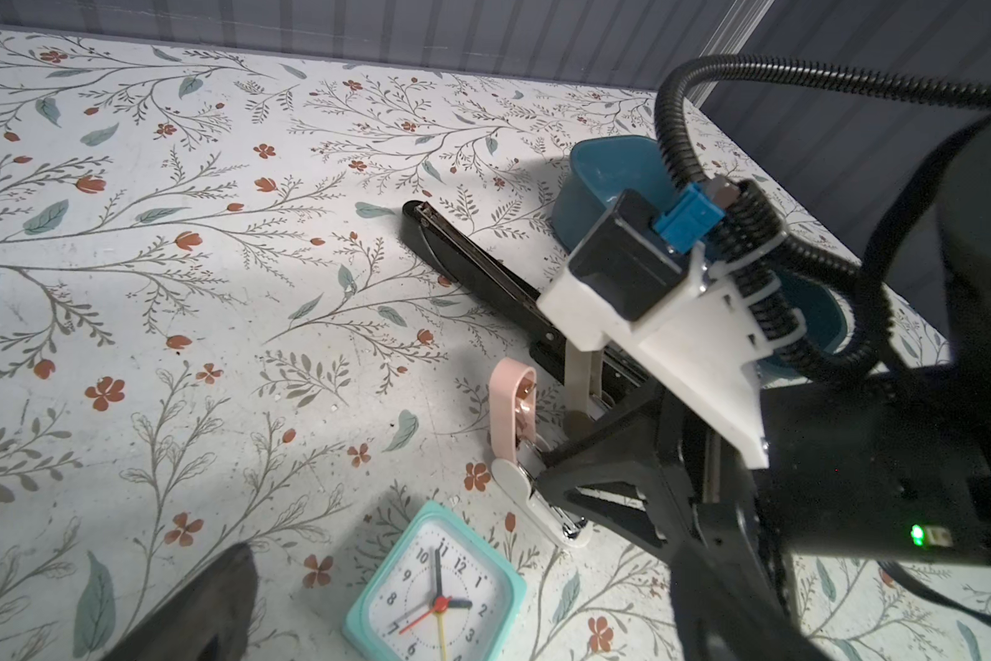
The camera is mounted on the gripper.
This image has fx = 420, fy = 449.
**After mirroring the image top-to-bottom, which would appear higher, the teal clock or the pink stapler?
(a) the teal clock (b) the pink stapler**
a

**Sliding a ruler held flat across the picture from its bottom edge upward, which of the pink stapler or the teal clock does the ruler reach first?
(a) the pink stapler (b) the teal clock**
b

